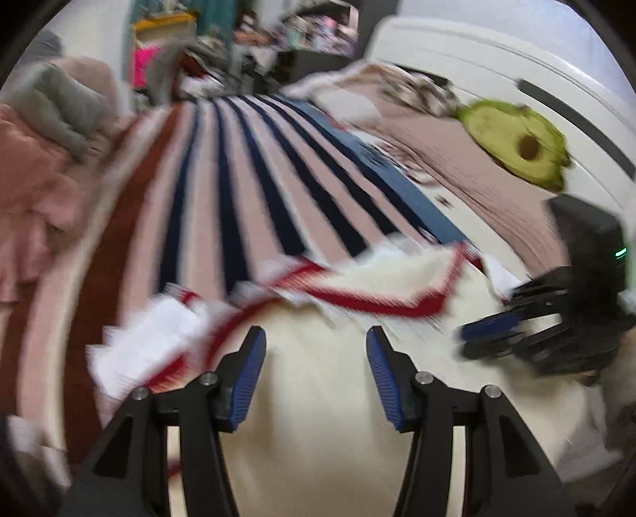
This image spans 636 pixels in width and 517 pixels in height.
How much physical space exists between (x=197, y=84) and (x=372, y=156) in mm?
1546

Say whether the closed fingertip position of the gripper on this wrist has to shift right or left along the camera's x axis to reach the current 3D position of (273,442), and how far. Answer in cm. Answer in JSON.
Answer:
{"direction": "left", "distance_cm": 2.7}

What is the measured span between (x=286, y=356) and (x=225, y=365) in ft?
0.27

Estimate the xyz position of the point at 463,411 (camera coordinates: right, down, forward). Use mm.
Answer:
(50, 49, 62)

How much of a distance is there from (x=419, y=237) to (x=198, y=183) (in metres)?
0.34

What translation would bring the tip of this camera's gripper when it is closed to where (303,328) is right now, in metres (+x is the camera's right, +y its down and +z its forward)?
(-0.010, 0.010, 0.051)

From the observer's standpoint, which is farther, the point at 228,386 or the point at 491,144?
the point at 491,144

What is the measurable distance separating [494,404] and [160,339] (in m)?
0.21

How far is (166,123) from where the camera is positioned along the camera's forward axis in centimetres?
54.2

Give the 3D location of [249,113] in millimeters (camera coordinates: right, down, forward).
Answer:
(-222, -506, 655)

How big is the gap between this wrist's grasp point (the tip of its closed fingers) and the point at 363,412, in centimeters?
7.1

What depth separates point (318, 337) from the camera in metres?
0.18

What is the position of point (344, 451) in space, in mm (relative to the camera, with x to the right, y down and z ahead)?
(18, 117, 124)

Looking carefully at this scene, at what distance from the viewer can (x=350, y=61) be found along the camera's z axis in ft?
3.29

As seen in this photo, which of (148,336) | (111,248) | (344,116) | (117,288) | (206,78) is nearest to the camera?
(148,336)

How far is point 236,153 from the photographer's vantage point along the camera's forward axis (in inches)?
16.68

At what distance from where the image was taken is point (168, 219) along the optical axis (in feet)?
0.87

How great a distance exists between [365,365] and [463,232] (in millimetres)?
317

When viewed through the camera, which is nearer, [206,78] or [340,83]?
[340,83]

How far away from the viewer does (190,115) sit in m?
0.61

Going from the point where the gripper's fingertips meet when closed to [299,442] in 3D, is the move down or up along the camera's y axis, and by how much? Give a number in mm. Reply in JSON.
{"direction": "down", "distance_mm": 74}

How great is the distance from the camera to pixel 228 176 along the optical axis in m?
0.35

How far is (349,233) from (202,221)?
184 mm

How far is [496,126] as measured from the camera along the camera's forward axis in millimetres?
485

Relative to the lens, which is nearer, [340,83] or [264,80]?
[340,83]

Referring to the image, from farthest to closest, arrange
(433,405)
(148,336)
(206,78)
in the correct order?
1. (206,78)
2. (148,336)
3. (433,405)

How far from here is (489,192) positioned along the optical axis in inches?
15.70
